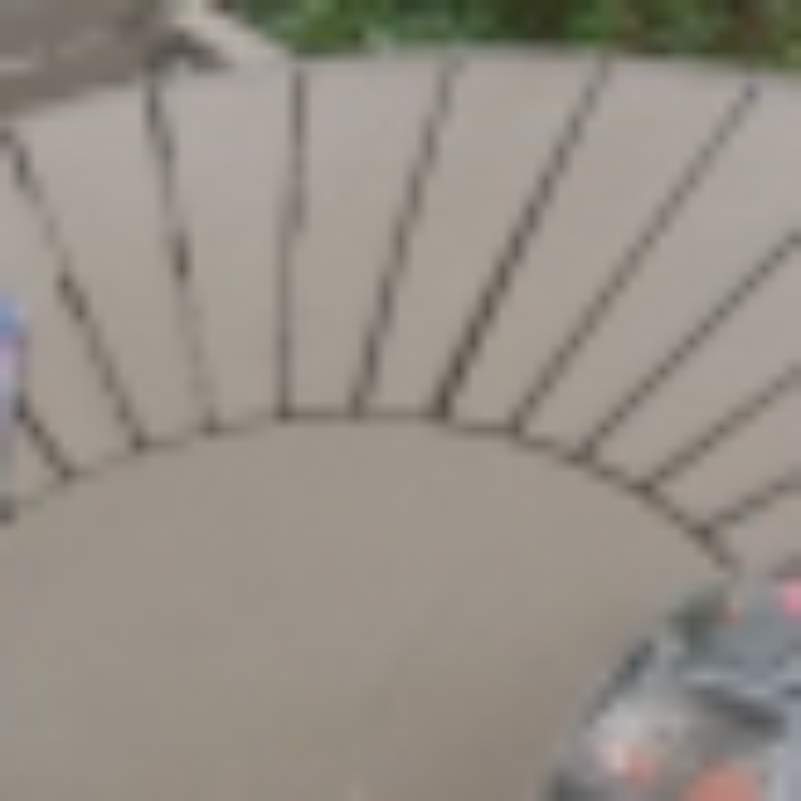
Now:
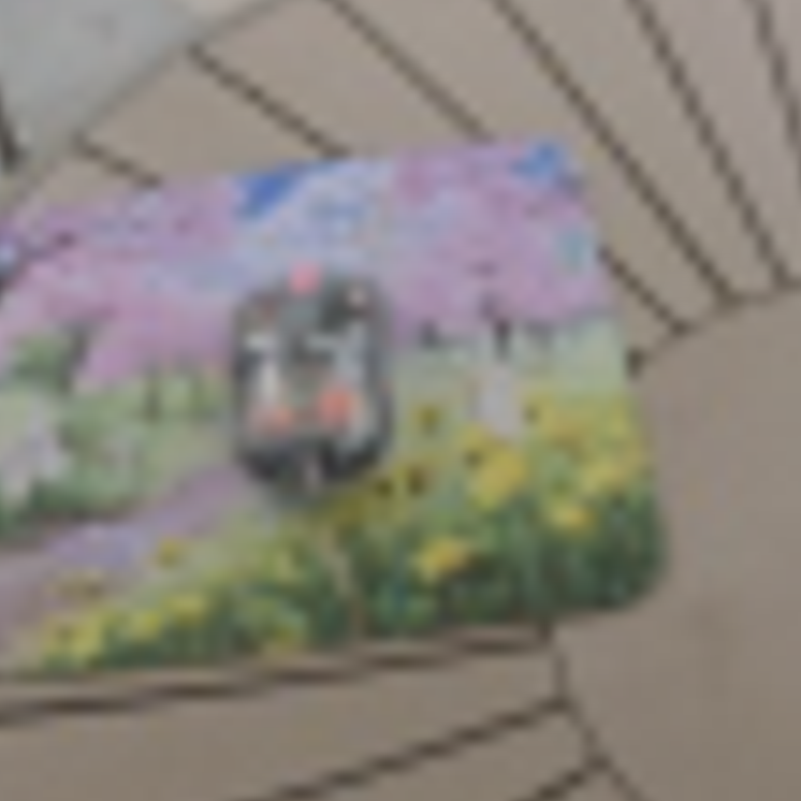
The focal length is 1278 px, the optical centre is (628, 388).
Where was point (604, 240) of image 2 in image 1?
[21, 389]
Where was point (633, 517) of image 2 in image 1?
out of view
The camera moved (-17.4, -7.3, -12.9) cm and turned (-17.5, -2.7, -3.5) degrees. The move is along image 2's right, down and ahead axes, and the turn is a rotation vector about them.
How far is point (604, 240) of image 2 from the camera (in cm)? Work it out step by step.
In image 1: (21, 389)
Lens distortion: too large to triangulate
Depth by eye ~ 51.9 cm
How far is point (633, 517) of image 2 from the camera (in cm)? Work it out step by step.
In image 1: out of view, so can't triangulate
Depth by eye ~ 44.3 cm
